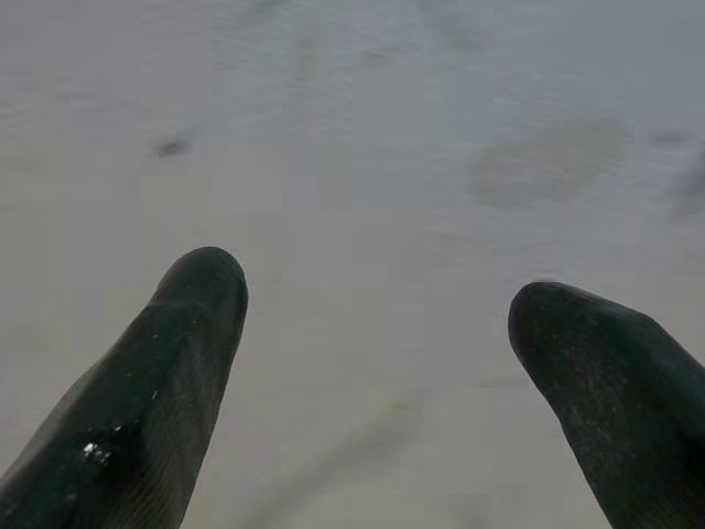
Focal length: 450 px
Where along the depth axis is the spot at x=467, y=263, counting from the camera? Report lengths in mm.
248 mm
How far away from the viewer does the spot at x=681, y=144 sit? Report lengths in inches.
8.8 in
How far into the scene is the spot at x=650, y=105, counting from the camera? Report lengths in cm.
20.9 cm
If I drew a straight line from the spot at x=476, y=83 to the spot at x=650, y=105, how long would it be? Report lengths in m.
0.087 m
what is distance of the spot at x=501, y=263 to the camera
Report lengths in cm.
25.1 cm
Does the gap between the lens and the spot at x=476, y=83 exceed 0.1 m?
yes
